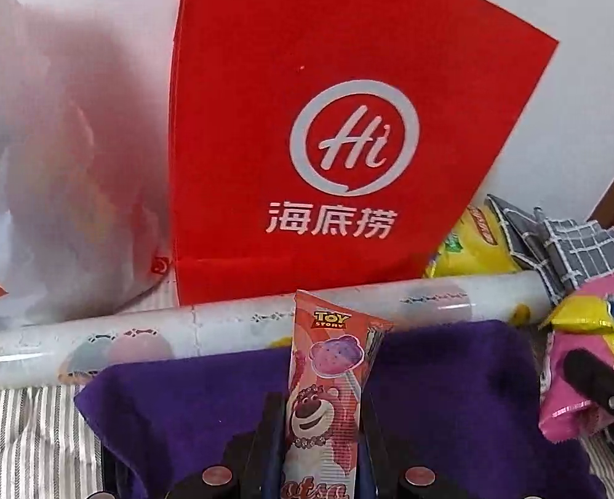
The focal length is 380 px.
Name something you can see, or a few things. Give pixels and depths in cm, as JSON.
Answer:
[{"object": "long pink Lotso snack packet", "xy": [320, 467], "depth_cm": 8.9}, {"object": "purple cloth", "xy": [188, 406], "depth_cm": 22.2}, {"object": "red Haidilao paper bag", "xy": [330, 134], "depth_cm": 22.4}, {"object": "rolled printed sheet", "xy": [188, 331], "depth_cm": 22.8}]

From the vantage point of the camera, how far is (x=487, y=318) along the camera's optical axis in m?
0.313

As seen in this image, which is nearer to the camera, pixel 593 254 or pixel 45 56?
pixel 45 56

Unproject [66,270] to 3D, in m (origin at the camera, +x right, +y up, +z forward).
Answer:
(-0.152, -0.008, 0.204)

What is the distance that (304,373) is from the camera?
0.373 feet

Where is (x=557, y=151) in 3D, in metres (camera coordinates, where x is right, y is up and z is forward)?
(0.342, 0.151, 0.432)

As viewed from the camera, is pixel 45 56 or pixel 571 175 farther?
pixel 571 175

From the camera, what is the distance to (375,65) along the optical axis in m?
0.196

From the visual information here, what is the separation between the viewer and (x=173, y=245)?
256 millimetres

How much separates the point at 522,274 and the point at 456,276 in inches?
3.45

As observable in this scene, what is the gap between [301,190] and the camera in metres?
0.250

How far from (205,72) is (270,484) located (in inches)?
7.32

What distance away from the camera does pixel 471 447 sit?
0.240m

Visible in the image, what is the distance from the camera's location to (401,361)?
27.8 centimetres

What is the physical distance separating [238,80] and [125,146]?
0.463 feet

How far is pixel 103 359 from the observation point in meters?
0.203

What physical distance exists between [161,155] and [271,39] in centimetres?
17.6
